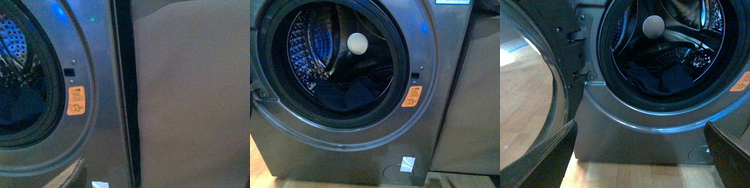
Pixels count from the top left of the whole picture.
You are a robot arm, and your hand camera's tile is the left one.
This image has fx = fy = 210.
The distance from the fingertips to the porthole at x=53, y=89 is 33 centimeters.
